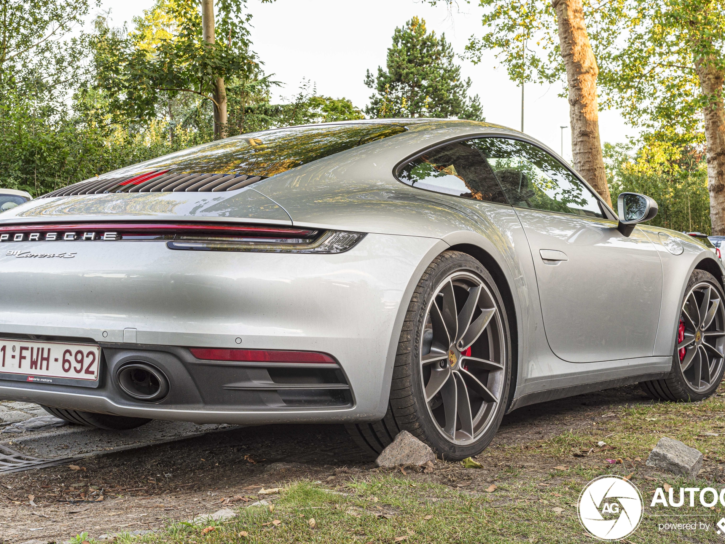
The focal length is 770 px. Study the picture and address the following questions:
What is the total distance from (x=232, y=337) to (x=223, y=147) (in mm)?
1425

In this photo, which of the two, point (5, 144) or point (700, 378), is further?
point (5, 144)

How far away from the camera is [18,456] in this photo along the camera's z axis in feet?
11.6

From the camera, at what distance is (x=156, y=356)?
250 centimetres

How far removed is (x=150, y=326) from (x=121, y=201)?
0.57 metres

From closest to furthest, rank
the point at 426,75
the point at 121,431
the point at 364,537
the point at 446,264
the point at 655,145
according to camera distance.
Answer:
the point at 364,537 < the point at 446,264 < the point at 121,431 < the point at 655,145 < the point at 426,75

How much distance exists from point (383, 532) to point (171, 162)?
2.01m

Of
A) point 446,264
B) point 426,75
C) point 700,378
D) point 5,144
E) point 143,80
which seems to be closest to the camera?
point 446,264

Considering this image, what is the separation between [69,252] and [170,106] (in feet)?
169

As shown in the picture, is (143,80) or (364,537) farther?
(143,80)

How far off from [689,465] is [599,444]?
2.19 ft

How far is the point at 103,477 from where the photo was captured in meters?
3.23

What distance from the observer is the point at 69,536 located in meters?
2.21

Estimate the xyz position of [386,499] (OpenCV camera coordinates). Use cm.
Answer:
(8, 72, 242)

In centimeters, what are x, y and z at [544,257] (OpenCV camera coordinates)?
(84, -7, 358)

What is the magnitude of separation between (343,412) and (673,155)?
28504 mm

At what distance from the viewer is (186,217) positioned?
2.54 m

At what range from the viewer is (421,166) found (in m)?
3.32

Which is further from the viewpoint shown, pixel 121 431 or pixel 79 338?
pixel 121 431

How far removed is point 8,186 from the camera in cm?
1387

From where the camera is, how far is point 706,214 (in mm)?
40704

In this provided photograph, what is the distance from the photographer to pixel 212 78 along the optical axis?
10275mm

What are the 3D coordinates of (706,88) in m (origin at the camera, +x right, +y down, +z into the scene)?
(10.27, -5.48, 23.22)
